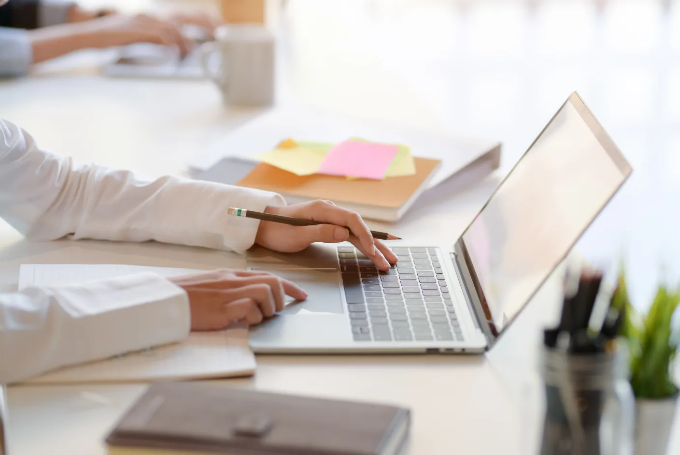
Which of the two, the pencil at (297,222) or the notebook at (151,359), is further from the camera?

the pencil

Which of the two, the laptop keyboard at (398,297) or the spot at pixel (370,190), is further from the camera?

the spot at pixel (370,190)

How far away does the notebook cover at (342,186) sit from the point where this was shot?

129.4 centimeters

